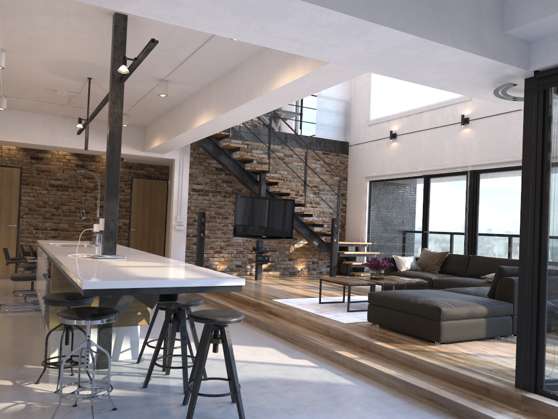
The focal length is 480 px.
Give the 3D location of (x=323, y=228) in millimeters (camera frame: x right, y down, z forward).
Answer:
(977, 247, 10499)

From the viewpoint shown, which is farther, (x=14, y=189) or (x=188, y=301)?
(x=14, y=189)

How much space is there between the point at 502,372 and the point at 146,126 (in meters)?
6.90

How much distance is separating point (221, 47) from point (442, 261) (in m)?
4.91

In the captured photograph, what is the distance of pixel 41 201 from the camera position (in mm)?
9402

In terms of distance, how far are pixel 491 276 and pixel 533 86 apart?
3687 mm

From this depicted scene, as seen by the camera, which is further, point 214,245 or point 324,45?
point 214,245

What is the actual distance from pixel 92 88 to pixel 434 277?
17.6ft

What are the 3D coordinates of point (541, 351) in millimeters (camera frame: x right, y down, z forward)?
(1668, 855, 3071)

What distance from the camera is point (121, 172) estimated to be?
10131 millimetres

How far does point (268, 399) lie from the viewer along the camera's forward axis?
3.35 meters

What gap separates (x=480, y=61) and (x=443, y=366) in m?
2.17

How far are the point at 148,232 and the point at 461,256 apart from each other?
636cm

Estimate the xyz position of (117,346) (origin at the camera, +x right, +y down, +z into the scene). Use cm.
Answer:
(-137, 110, 411)

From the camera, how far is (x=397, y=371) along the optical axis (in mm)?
3794

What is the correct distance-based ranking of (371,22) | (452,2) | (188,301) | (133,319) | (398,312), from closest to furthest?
(371,22) → (452,2) → (188,301) → (133,319) → (398,312)

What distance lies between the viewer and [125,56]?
3.37 meters

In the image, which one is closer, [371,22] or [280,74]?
[371,22]

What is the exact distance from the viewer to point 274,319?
18.6 feet

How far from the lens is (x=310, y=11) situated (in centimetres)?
237

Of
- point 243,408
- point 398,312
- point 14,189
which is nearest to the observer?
point 243,408

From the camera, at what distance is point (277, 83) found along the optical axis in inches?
169

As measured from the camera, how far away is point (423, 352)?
4028 millimetres
